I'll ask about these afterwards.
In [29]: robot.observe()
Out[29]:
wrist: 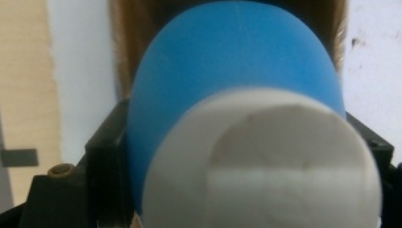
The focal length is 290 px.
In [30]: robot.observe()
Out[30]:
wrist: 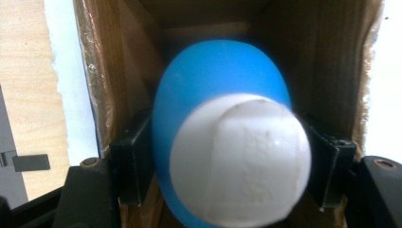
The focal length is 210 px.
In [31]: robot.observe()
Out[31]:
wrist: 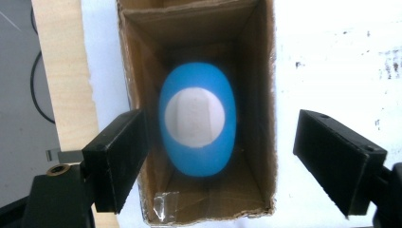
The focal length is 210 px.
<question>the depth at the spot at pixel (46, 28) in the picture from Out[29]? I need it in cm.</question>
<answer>approx. 30 cm</answer>
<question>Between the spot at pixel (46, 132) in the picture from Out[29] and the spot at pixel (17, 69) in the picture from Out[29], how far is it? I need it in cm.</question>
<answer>approx. 8 cm</answer>
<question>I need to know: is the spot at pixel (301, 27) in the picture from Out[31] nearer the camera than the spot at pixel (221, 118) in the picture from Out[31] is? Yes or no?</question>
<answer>no</answer>
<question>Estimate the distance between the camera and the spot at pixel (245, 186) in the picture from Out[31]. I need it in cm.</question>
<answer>approx. 19 cm</answer>
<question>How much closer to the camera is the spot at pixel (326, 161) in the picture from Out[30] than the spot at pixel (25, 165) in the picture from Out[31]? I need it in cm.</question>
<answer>100 cm</answer>
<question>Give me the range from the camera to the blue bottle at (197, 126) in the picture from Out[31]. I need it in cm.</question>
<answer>approx. 11 cm</answer>
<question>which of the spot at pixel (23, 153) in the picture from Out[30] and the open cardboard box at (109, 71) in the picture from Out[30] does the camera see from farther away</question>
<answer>the spot at pixel (23, 153) in the picture from Out[30]</answer>
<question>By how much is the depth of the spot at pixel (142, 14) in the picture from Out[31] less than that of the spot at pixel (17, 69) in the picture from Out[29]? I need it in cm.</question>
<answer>18 cm</answer>
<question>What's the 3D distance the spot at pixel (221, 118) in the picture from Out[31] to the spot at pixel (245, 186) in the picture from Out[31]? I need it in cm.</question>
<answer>approx. 10 cm</answer>
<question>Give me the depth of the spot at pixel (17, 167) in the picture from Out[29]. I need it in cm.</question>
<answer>approx. 33 cm</answer>
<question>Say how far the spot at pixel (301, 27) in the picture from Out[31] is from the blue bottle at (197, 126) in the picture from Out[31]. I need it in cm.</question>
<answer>approx. 26 cm</answer>
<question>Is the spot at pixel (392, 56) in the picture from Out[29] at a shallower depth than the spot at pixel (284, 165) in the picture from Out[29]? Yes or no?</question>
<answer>no</answer>
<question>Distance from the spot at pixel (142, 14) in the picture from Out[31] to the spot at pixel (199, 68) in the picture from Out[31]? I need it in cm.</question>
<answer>approx. 5 cm</answer>
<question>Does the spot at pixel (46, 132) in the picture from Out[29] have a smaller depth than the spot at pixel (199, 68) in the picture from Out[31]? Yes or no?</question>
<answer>no</answer>
